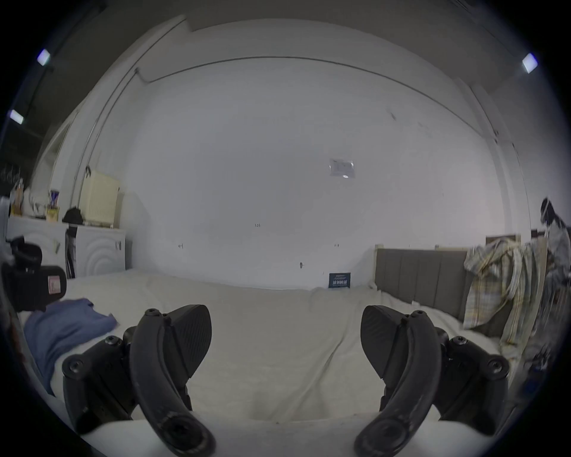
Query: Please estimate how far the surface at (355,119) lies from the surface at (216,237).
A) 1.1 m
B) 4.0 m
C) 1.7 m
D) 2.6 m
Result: C)
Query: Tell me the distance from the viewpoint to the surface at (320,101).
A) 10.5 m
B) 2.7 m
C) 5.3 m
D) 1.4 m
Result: D)
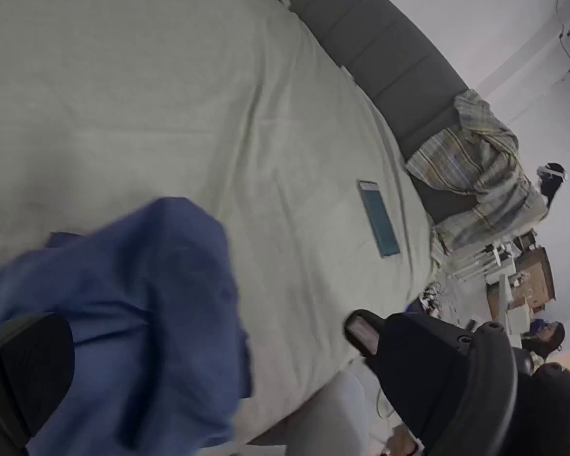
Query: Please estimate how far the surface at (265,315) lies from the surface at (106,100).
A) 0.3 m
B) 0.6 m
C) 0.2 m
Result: A)
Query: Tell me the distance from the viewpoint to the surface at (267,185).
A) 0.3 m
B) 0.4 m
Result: B)
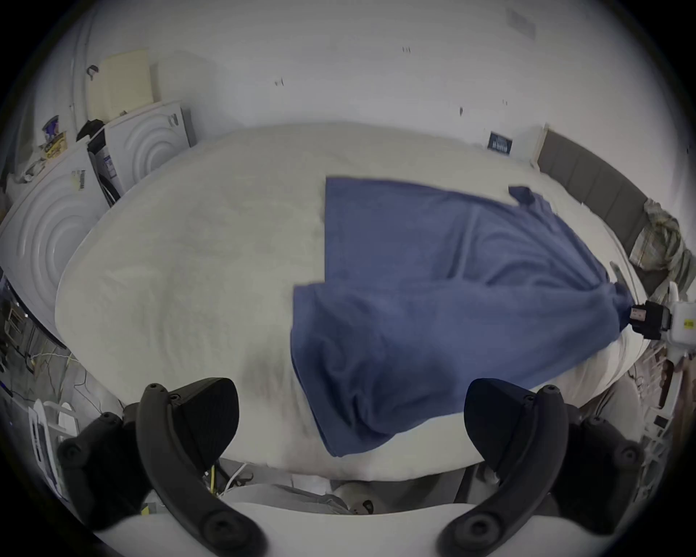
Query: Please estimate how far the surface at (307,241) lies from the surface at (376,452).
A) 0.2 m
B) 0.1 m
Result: A)
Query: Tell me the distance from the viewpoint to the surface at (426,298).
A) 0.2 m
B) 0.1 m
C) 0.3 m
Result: A)
